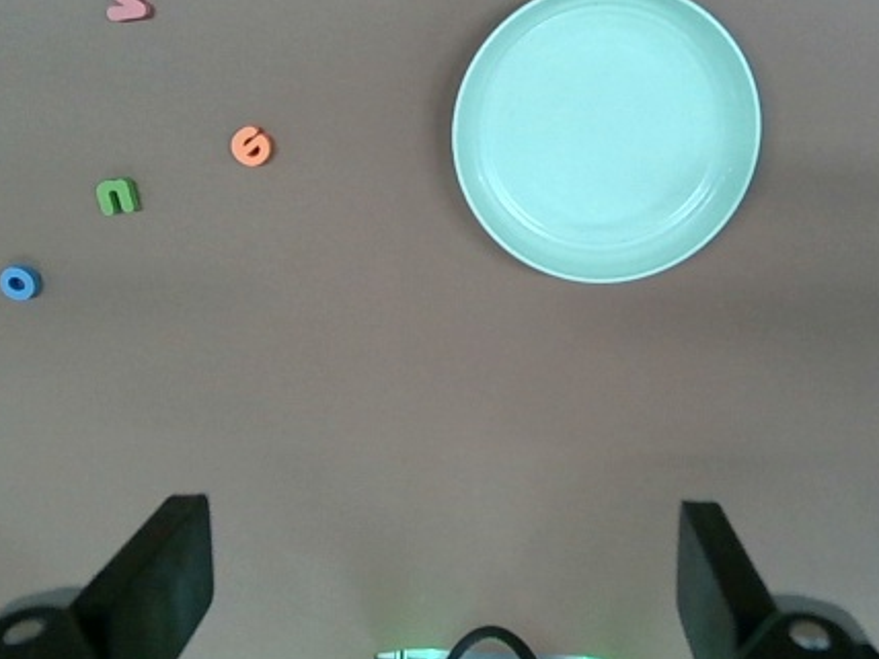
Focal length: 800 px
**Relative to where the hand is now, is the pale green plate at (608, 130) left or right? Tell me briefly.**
Going by the photo, right.

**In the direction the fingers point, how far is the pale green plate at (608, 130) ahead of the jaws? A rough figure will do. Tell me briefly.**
38 centimeters more.

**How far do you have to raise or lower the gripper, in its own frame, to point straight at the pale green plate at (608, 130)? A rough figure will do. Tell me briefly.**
Just 8 centimeters up.

